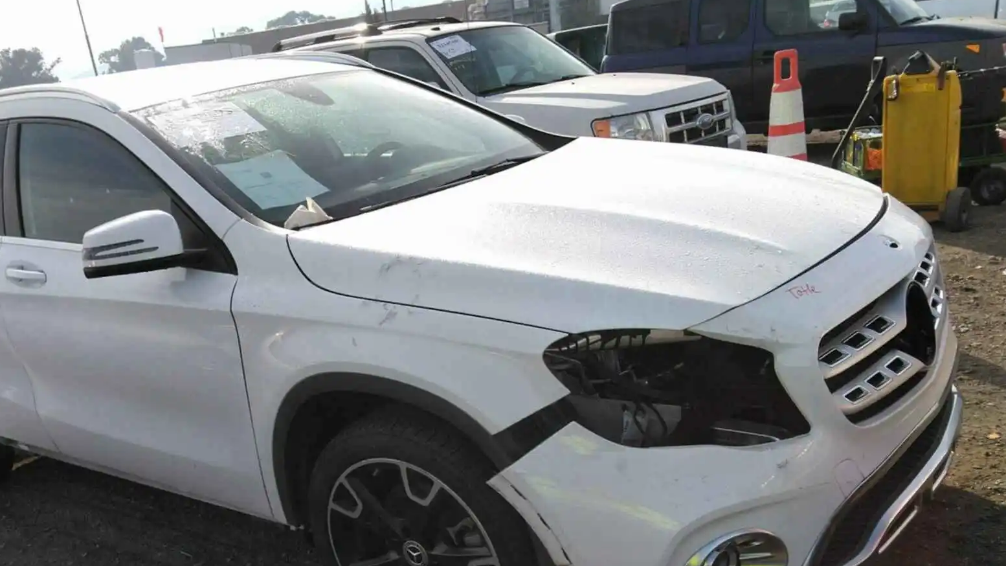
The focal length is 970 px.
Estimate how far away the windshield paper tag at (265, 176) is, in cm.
313.7
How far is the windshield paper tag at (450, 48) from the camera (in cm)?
798.2
